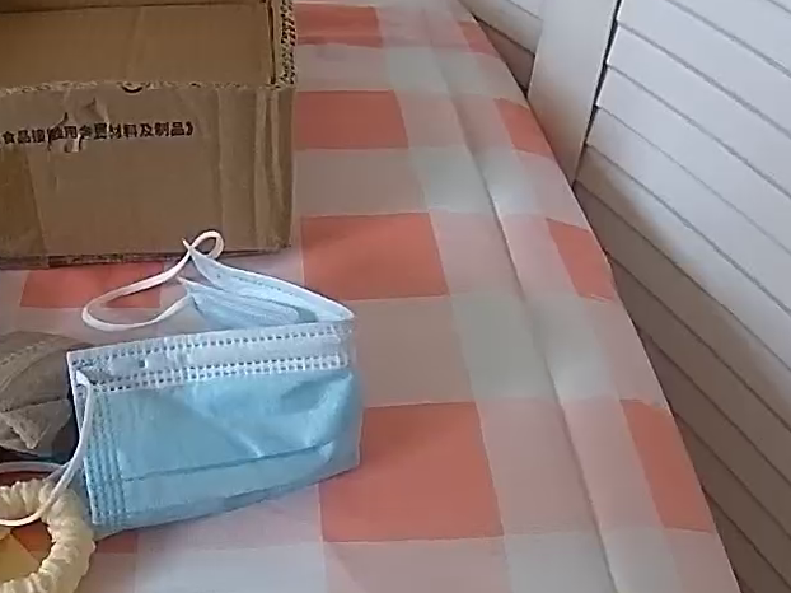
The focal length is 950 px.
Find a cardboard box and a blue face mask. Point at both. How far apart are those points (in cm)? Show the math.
Cardboard box: at (75, 87), depth: about 31.9 cm
Blue face mask: at (238, 409), depth: about 28.1 cm
Difference in the image plane: about 12.8 cm
Depth difference = 31.9 - 28.1 = 3.8 cm
Total distance = sqrt(difference in the image plane^2 + depth difference^2) = sqrt(12.8^2 + 3.8^2) = 13.4 cm
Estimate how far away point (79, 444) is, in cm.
26.8
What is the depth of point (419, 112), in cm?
47.0
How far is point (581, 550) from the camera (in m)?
0.282
